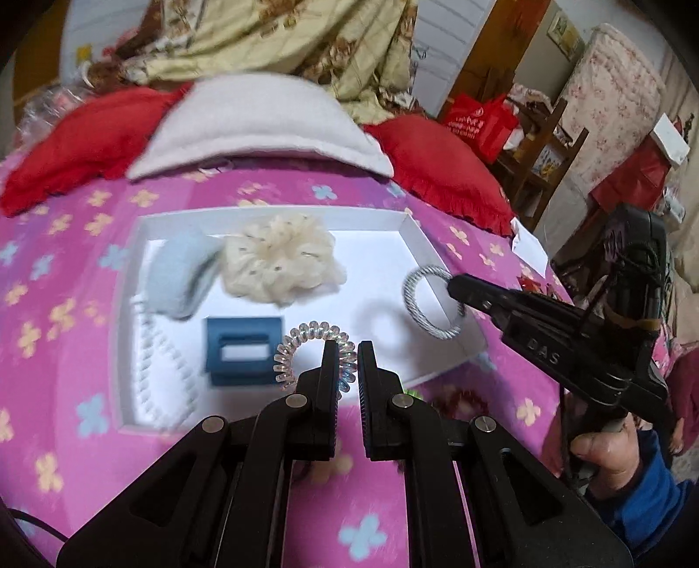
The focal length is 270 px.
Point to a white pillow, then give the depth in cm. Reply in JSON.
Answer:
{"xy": [258, 127], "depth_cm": 32.7}

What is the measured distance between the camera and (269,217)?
27.4 cm

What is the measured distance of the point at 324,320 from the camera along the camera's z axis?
25.2 cm

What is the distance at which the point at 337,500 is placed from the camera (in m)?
0.156

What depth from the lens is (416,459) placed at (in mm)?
50

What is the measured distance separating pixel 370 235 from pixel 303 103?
0.251 m

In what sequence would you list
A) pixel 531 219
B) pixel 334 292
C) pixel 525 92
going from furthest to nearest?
pixel 531 219 > pixel 525 92 > pixel 334 292

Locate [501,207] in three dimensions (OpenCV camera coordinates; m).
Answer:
(0.332, -0.166, 0.488)

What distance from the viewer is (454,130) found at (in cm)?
105.5

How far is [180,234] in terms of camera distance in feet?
0.631

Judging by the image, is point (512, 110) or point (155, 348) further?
point (512, 110)

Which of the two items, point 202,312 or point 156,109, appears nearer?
point 202,312

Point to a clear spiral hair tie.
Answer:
(315,354)

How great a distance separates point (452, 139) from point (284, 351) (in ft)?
1.927

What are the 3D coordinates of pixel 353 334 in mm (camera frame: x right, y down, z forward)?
(7, 46, 252)

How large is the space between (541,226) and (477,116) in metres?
0.754

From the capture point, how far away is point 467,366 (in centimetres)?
27.0

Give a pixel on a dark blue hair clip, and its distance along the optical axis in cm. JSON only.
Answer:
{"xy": [243, 350], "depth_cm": 20.5}

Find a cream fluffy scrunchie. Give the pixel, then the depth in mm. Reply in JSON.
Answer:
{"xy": [280, 262], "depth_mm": 221}

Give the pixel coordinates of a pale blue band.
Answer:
[179, 275]

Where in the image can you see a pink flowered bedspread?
[66, 328]

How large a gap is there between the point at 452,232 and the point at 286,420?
1.435 ft

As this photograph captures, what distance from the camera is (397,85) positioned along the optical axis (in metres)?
0.826
